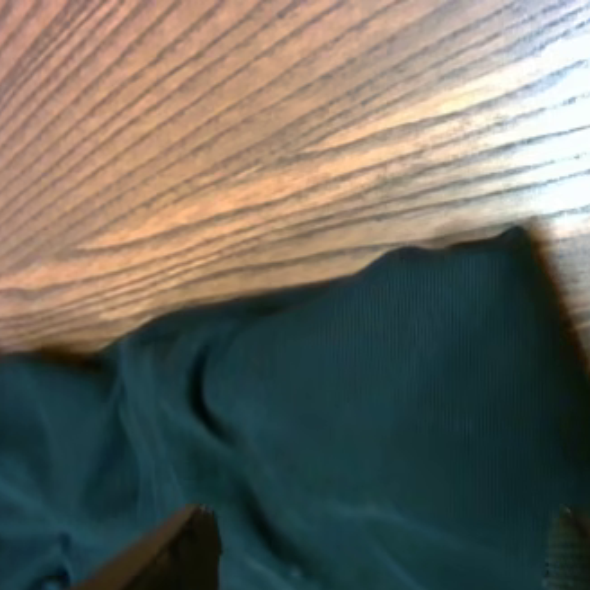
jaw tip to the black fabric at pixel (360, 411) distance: 9.5 centimeters
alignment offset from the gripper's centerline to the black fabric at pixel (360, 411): 0.7 centimeters to the left, 3.4 centimeters down
